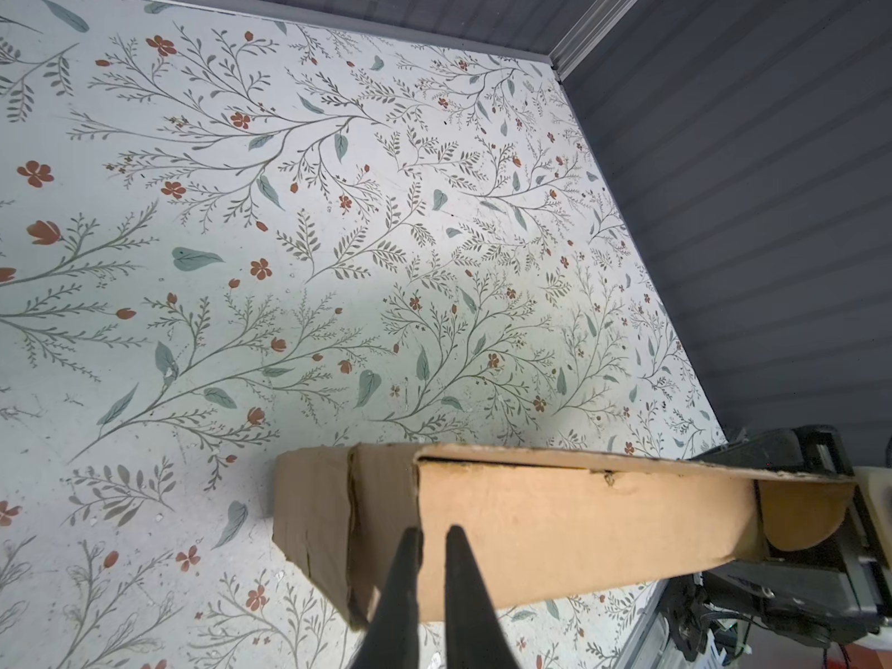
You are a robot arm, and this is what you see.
In which direction and by how much should the end effector translate sideways to align with the cardboard box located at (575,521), in centimetres?
=> right: 6.3
Tell me how far into the scene the cardboard box sits, measured from the camera. (Unit: centimetres) Digits only.
=> 16.3
